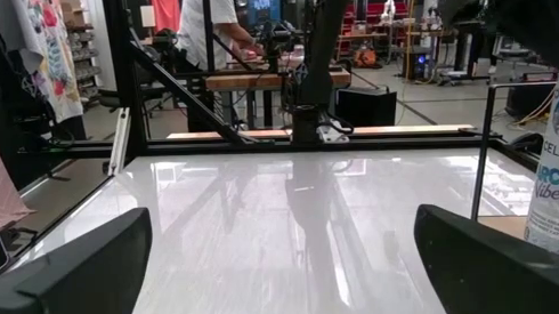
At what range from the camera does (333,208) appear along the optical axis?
55.9cm

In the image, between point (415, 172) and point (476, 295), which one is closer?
point (476, 295)

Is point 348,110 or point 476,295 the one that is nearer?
point 476,295

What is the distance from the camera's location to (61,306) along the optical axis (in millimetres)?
60

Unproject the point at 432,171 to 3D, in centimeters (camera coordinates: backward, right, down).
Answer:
(-68.9, 27.5, 2.7)

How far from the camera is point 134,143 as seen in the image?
2.789ft

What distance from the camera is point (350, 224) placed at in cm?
51.1

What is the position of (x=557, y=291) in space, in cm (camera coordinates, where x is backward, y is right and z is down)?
(-6.7, 4.8, 2.4)

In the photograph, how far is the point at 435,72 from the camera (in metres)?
4.562

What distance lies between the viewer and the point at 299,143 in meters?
0.833

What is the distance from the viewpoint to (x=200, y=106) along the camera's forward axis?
33.10 inches

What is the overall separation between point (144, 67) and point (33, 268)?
819 mm

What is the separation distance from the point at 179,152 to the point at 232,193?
286mm

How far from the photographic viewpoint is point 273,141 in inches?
33.13

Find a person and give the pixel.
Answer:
[217, 10]

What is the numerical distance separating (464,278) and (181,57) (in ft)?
7.089

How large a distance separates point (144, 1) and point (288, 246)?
12.210 ft

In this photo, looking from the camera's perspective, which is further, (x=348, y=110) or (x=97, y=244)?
(x=348, y=110)
